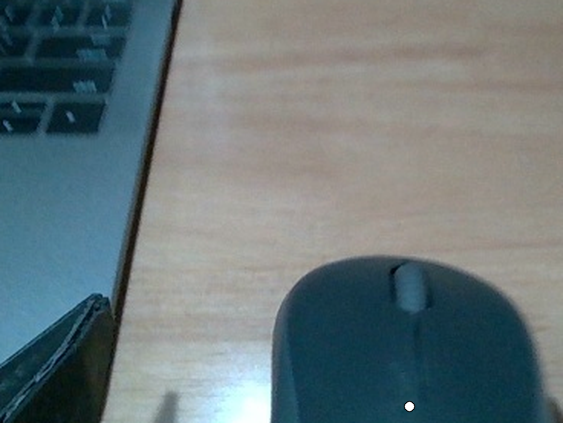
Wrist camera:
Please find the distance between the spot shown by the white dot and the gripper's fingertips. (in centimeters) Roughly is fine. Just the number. 2
